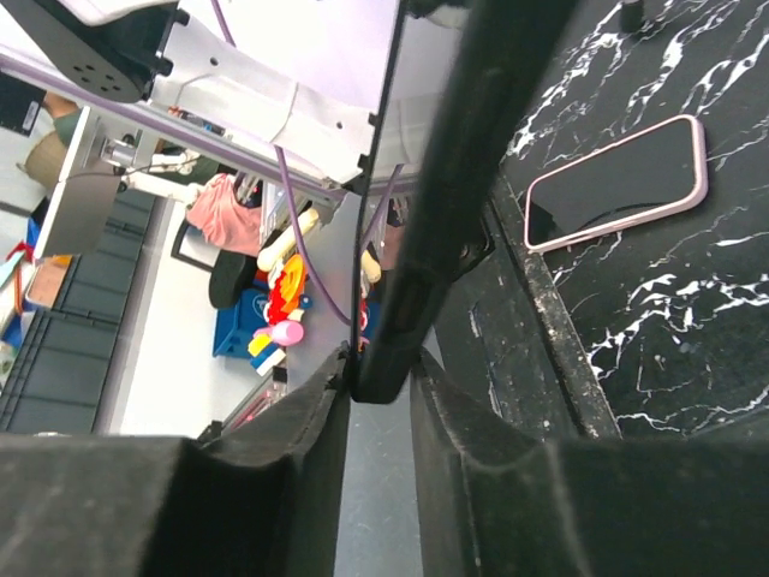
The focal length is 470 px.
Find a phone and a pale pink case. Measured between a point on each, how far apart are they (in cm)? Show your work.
Phone: at (647, 177), depth ≈ 35.9 cm
Pale pink case: at (698, 192), depth ≈ 32.0 cm
Gap in the image plane ≈ 2.5 cm
Depth gap = 35.9 - 32.0 = 3.9 cm
Straight-line distance = sqrt(gap in the image plane^2 + depth gap^2) = sqrt(2.5^2 + 3.9^2) = 4.6 cm
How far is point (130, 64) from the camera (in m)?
0.356
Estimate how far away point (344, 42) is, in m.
0.698
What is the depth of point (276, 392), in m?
0.851
